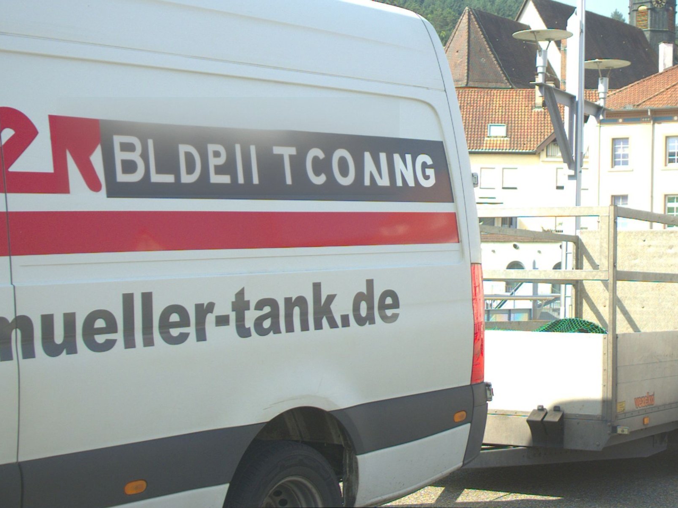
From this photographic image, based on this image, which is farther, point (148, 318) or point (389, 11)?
point (389, 11)

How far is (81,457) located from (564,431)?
4330 mm

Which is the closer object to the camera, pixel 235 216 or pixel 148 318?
pixel 148 318

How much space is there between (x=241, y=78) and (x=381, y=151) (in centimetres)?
91

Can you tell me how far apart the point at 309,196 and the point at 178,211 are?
73 centimetres

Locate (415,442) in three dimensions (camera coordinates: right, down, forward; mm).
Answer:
(336, 817, 6338)

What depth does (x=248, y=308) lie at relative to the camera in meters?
5.54

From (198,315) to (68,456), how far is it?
753 millimetres

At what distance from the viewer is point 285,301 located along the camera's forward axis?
5697 millimetres

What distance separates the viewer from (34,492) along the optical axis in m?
4.70

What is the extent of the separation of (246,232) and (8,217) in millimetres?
1112

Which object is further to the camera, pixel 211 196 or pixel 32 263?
pixel 211 196

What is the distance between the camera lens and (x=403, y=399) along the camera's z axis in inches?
249

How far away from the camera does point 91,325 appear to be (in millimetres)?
4966

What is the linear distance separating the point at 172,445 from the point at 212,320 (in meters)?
0.49

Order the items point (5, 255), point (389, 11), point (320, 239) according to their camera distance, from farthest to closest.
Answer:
point (389, 11) > point (320, 239) > point (5, 255)

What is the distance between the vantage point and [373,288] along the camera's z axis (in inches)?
244

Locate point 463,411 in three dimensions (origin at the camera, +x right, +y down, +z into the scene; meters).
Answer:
(0.57, 0.72, 6.65)

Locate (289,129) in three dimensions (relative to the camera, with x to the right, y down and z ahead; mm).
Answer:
(-199, -498, 5838)

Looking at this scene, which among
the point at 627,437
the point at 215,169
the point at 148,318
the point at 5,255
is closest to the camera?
the point at 5,255

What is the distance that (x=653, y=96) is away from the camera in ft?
243

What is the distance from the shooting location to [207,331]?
5265mm

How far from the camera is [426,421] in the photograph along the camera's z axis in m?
6.43
